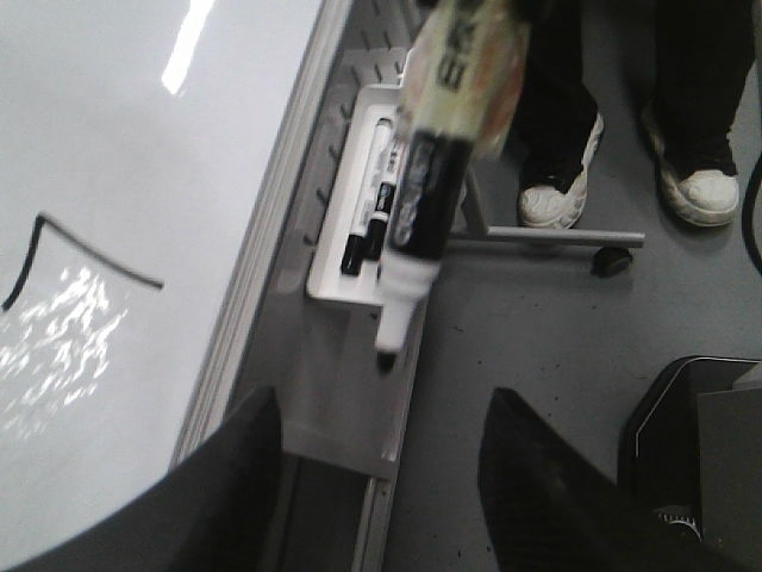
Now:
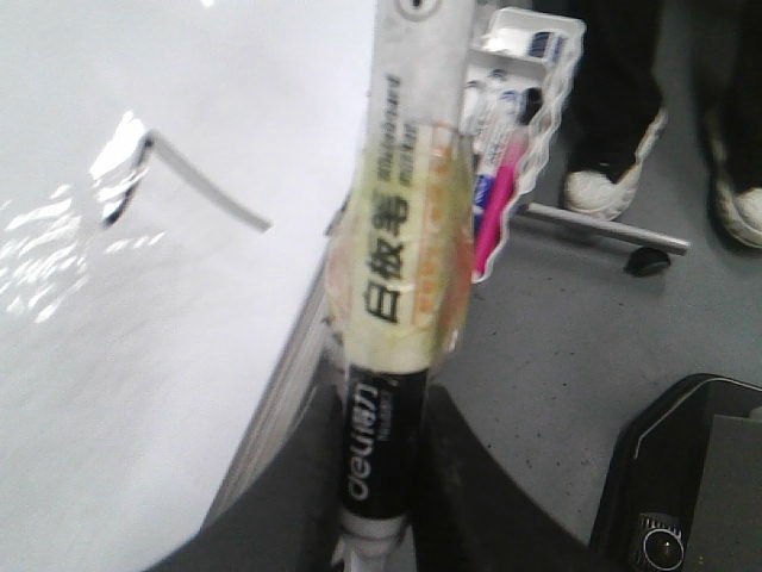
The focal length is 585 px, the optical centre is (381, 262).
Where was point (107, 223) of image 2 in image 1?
[4, 304]
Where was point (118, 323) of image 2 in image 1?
[26, 394]
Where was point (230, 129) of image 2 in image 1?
[114, 201]
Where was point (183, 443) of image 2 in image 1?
[109, 499]
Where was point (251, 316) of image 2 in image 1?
[161, 368]
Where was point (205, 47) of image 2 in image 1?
[79, 133]
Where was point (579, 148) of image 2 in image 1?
[526, 166]
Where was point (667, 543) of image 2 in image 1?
[683, 533]
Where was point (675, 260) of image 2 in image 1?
[636, 254]
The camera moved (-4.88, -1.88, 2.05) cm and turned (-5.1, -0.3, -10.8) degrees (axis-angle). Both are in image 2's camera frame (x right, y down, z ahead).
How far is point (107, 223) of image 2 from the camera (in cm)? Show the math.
In image 1: (4, 304)
Lens distortion: small
Corrected for the turn = (4, 304) rotated by (5.1, 0.3, 10.8) degrees = (11, 181)
Shift in x = 11 − 107 = -96 px
Pixels from centre = 11 − 381 = -370 px
Depth = (focal length × move right − pixels from centre × move ahead) / shift = (585 × (-4.88) − (-370) × 2.05) / (-96) = (-2854.8 − (-758.5)) / (-96) = -2096.3 / (-96) = 21.8 cm
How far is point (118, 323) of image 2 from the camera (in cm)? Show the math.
In image 1: (26, 394)
Lens distortion: small
Corrected for the turn = (26, 394) rotated by (5.1, 0.3, 10.8) degrees = (21, 273)
Shift in x = 21 − 118 = -97 px
Pixels from centre = 21 − 381 = -360 px
Depth = (focal length × move right − pixels from centre × move ahead) / shift = (585 × (-4.88) − (-360) × 2.05) / (-97) = (-2854.8 − (-738)) / (-97) = -2116.8 / (-97) = 21.8 cm
